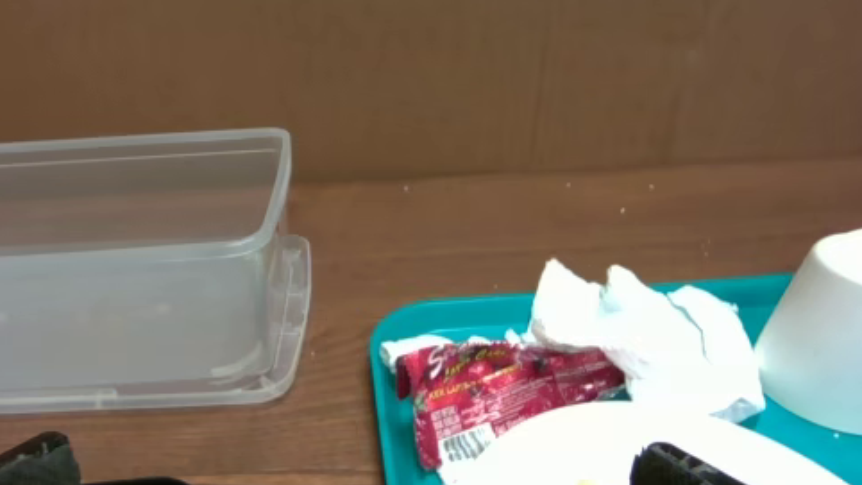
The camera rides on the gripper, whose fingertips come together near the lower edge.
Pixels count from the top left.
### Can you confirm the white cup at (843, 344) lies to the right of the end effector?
yes

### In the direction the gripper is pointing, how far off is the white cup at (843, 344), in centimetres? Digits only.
16.5

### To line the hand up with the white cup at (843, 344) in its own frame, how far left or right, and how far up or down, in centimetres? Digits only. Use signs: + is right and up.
[23.7, -8.9]

